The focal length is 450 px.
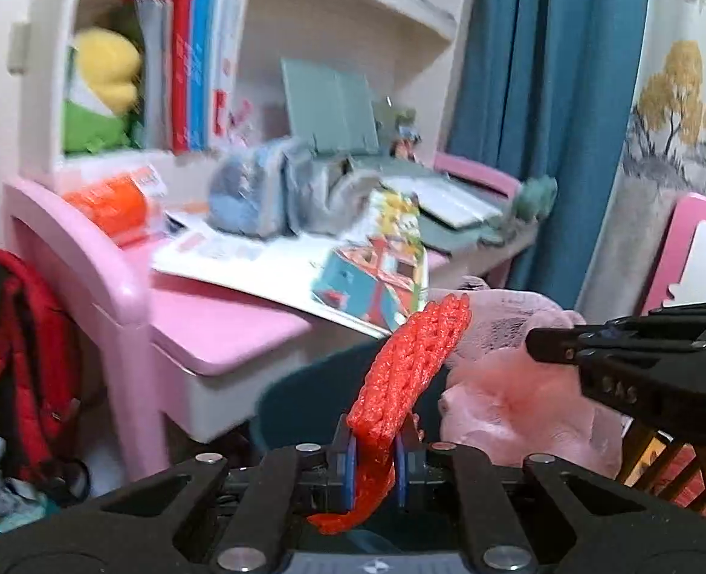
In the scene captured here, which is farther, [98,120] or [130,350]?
[98,120]

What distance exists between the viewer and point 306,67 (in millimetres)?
892

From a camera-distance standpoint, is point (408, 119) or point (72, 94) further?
point (408, 119)

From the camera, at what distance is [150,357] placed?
1.185 feet

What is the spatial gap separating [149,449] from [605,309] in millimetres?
1155

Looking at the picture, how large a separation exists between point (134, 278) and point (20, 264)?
30.5cm

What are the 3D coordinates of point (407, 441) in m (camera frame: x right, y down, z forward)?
(0.014, 0.040, 0.112)

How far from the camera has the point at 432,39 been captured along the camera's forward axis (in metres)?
1.200

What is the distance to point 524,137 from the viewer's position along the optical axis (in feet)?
3.903

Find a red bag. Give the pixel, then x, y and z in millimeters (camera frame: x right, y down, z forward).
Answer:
(29, 362), at (-431, 91, 484)

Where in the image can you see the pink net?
[513, 398]

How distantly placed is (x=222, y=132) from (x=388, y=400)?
64.7 centimetres

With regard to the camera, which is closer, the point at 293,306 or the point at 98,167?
the point at 293,306

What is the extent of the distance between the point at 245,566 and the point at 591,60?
1304 mm

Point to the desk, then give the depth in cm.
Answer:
(217,326), 37.7 cm

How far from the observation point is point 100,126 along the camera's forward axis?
1.781ft

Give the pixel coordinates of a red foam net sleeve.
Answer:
(410,362)

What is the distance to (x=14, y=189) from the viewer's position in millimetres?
497

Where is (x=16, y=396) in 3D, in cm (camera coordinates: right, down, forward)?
(-46.9, 14.1, 48.6)

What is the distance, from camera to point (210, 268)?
0.417 metres

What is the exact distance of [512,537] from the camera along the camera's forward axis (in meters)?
0.060
